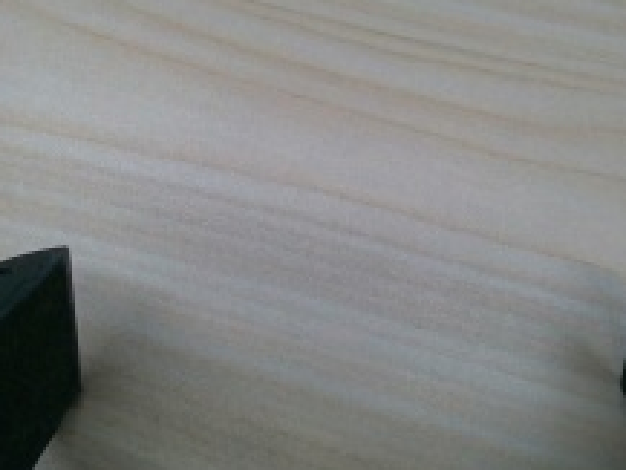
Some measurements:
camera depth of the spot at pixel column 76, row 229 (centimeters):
11.0
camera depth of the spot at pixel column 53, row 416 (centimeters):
8.2
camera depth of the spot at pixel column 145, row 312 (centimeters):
10.3
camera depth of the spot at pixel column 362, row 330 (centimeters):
10.3
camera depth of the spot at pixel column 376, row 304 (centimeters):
10.5
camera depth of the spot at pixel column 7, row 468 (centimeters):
6.8
